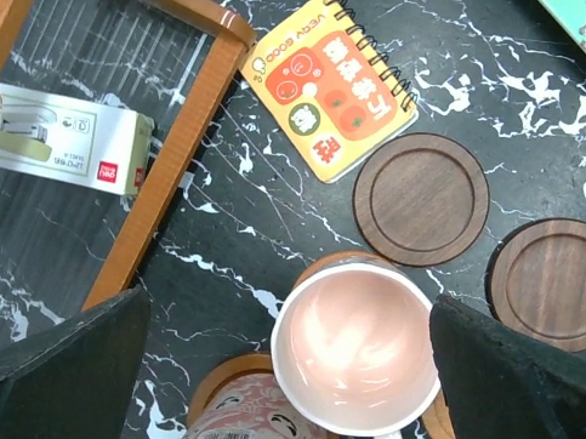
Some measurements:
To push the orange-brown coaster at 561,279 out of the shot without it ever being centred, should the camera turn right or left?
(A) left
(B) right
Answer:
A
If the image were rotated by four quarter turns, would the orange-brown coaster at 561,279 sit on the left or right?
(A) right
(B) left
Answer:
A
